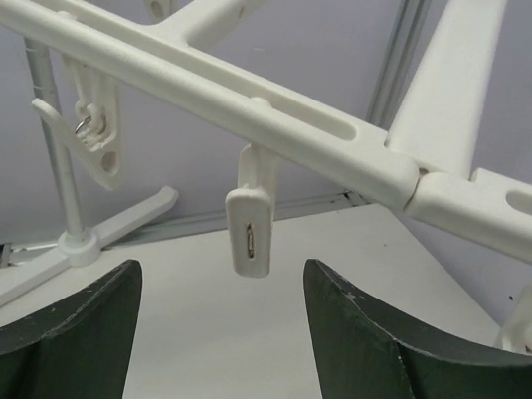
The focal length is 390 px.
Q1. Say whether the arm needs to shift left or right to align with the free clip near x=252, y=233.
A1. Right.

